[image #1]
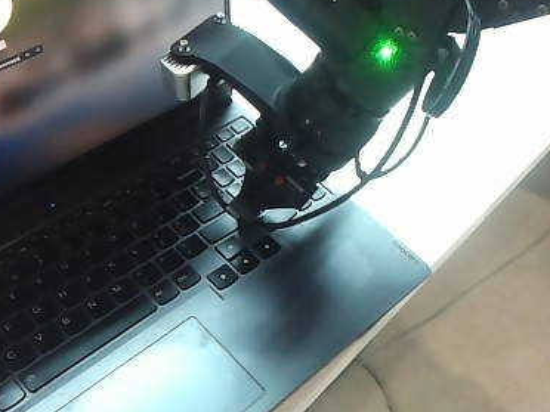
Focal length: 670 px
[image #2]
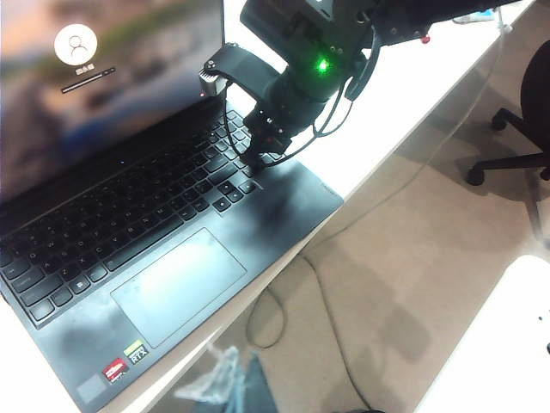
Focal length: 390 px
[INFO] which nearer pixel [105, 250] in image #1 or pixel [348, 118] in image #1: pixel [348, 118] in image #1
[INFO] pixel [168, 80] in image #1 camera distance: 45.1 centimeters
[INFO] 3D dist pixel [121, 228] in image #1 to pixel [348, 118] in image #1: 19.8 centimeters
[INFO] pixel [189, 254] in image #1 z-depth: 49.1 centimeters
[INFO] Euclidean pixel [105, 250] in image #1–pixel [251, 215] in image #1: 11.1 centimeters
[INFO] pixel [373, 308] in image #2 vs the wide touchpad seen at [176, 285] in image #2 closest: the wide touchpad seen at [176, 285] in image #2
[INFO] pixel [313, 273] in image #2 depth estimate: 127.5 centimeters
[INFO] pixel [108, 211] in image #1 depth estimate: 51.1 centimeters
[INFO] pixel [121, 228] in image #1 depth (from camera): 50.3 centimeters
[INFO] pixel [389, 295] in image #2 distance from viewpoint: 126.1 centimeters
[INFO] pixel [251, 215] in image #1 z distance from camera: 46.4 centimeters
